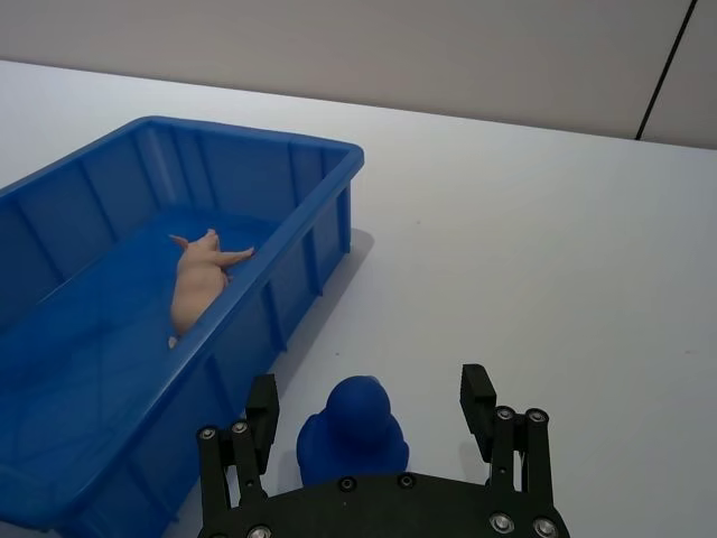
Depth estimate for point (394, 453), please. Use a full sentence.
Answer:
Point (394, 453) has a depth from the camera of 7.0 inches.
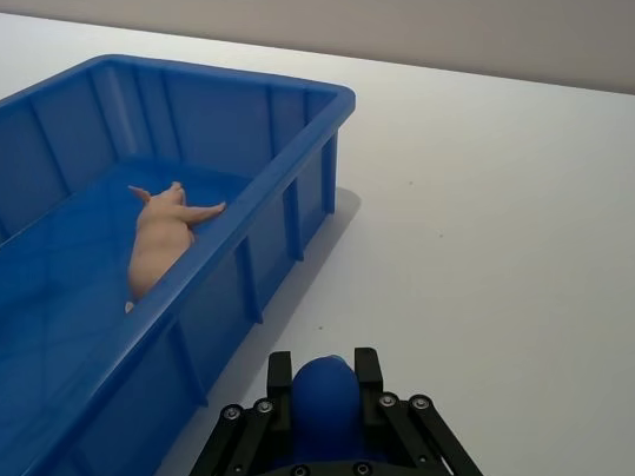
Depth estimate for point (126, 150), please. Use a full sentence.
Answer:
Point (126, 150) has a depth from the camera of 13.0 inches.
